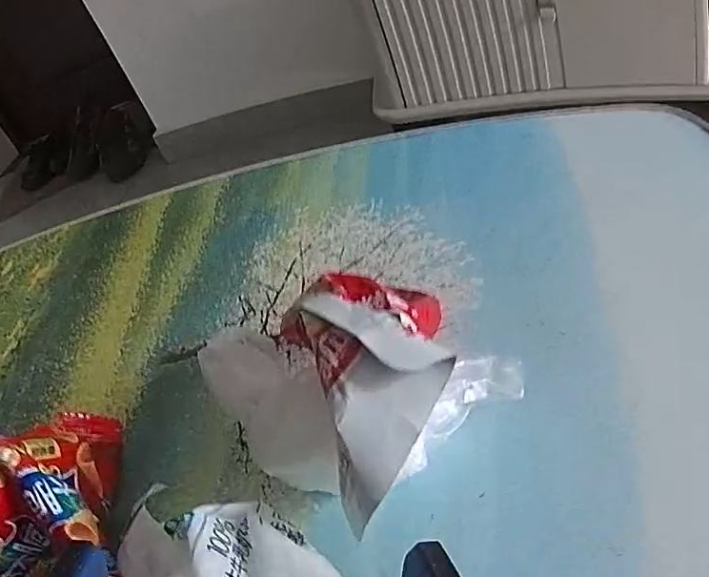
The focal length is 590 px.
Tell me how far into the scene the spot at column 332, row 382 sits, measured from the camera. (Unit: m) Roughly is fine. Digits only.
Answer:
0.11
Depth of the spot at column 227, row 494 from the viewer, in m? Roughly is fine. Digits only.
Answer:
0.17
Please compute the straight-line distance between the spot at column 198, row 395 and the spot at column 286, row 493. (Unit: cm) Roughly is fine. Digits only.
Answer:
6
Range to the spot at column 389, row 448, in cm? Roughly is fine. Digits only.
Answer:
10
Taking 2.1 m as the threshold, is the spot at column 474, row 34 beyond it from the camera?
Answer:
No
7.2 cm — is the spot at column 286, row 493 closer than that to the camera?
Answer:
No
